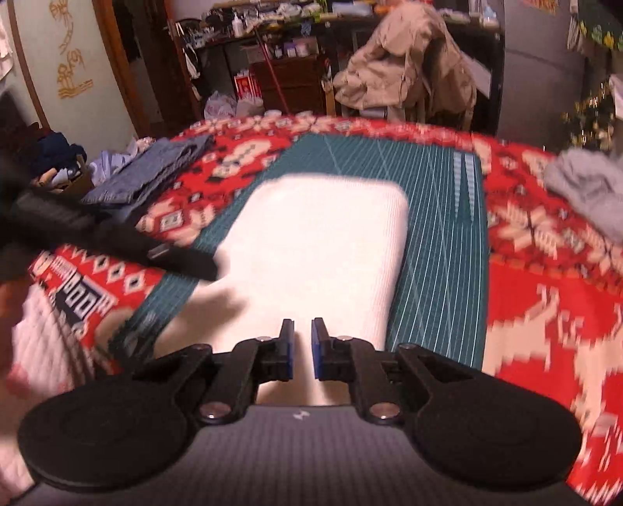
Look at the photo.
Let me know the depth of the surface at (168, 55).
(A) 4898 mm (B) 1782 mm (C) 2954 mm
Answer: (B) 1782 mm
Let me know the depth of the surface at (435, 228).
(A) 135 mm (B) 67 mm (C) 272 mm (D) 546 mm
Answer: (C) 272 mm
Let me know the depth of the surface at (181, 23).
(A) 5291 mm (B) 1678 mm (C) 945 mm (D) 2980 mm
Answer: (B) 1678 mm
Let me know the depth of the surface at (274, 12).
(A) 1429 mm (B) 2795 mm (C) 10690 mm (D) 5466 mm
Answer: (A) 1429 mm
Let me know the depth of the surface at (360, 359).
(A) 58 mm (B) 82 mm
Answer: (B) 82 mm
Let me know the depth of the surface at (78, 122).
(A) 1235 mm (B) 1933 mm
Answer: (A) 1235 mm
